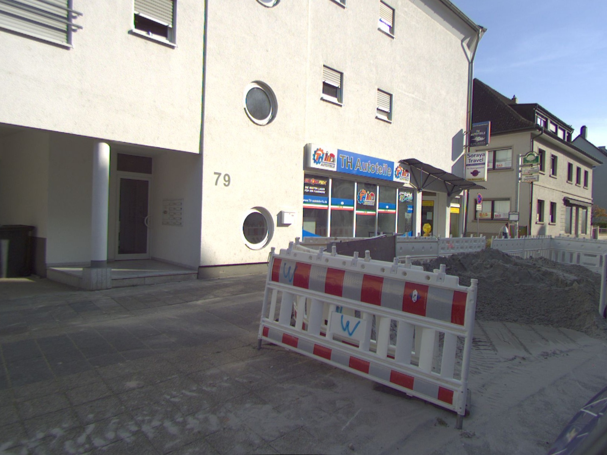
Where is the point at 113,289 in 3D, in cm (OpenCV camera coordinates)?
(-336, 105, 653)

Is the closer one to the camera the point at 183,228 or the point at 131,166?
the point at 183,228

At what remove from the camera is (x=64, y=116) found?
607 centimetres

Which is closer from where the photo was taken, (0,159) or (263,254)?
(263,254)

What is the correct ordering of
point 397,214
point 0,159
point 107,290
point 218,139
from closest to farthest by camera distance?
point 107,290
point 218,139
point 0,159
point 397,214

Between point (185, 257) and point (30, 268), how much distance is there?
3.42m

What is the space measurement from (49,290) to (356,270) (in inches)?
205

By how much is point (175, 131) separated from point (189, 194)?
1.41 m

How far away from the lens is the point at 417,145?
536 inches

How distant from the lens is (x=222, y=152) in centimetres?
809

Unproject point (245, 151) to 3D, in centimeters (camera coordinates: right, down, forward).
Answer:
(-132, -167, 850)

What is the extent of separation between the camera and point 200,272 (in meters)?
7.87

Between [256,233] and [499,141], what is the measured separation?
20.6 meters

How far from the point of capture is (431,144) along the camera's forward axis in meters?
14.3

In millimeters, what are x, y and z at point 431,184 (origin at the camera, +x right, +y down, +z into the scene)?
(4794, -1558, 14374)

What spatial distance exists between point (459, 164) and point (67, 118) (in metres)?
14.4

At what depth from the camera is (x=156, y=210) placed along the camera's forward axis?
377 inches

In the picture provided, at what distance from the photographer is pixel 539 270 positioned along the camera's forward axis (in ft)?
21.8

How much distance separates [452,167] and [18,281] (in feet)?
48.1

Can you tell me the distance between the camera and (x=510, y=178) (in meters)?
24.3

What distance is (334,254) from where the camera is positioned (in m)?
3.86

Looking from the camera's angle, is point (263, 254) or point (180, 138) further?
point (263, 254)

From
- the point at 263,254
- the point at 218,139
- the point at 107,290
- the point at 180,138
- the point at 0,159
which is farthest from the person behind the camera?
the point at 0,159
